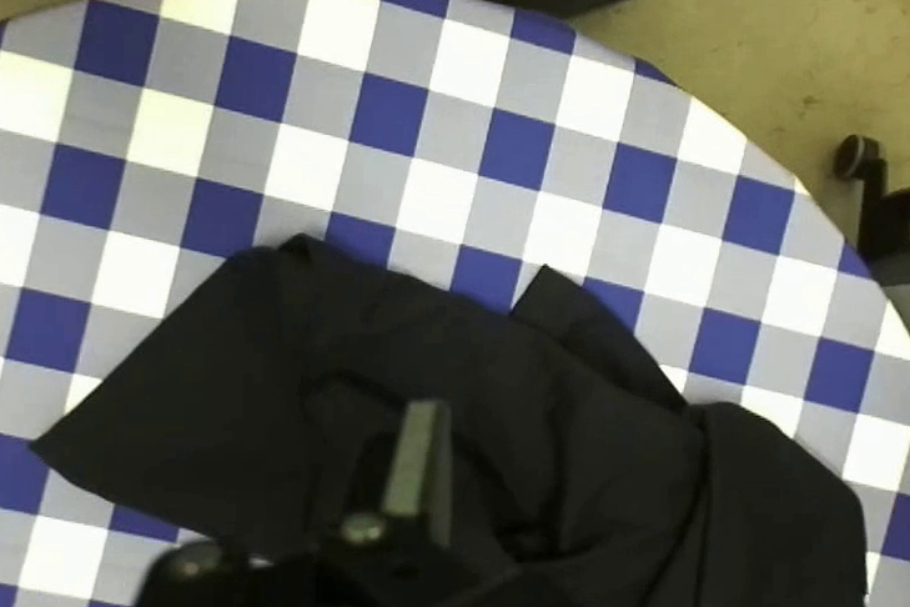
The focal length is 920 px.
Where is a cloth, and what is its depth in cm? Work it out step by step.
Pixel: (637, 493)
Edges: (134, 351), (860, 514)
Span in pixels = sqrt((860 - 134)^2 + (514 - 351)^2) = 744 px
Physical span ≈ 47.9 cm
Depth = focal length * physical span / span in pixels = 920 * 47.9 / 744 = 59.2 cm
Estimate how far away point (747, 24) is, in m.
1.356
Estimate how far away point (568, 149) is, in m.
0.588
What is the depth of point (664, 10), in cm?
133.5
